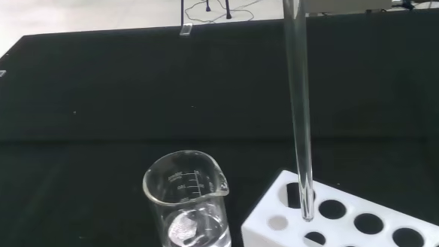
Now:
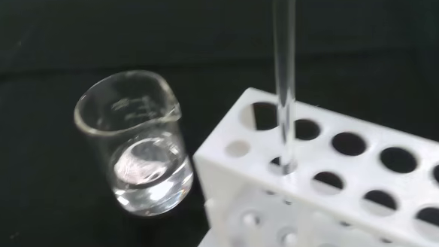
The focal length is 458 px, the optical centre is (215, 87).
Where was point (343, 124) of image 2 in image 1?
[363, 206]
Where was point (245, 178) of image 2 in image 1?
out of view
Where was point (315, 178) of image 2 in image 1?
out of view
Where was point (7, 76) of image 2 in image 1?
[66, 142]
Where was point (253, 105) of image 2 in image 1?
[287, 184]
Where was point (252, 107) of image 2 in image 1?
[286, 186]
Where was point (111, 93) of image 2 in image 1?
[171, 168]
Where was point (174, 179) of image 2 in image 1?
[218, 245]
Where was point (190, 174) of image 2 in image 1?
[229, 241]
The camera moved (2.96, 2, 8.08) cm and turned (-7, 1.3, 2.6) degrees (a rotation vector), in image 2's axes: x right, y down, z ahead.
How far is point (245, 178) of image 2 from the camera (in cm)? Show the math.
In image 1: out of view, so can't triangulate
Depth ≈ 27.7 cm
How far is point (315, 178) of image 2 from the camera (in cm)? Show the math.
In image 1: out of view, so can't triangulate
Depth ≈ 27.1 cm
